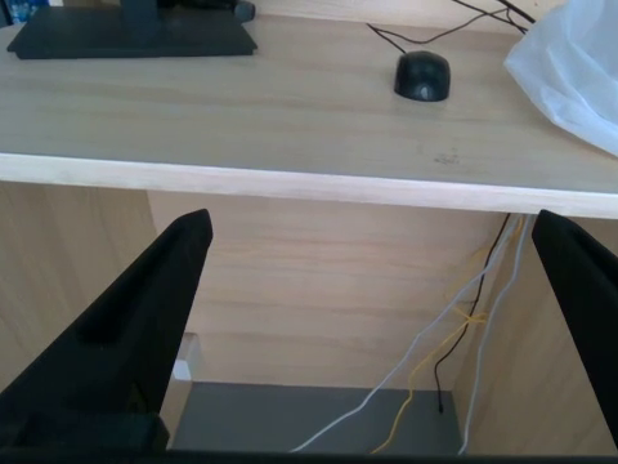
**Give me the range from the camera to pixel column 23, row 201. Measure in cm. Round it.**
52

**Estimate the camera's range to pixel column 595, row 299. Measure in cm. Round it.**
9

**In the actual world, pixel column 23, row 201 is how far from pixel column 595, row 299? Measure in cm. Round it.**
60

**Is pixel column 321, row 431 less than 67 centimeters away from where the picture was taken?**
No.

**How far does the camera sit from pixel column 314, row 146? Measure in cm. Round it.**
27

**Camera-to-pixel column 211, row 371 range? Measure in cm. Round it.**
119

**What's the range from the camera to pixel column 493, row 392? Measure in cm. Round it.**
90

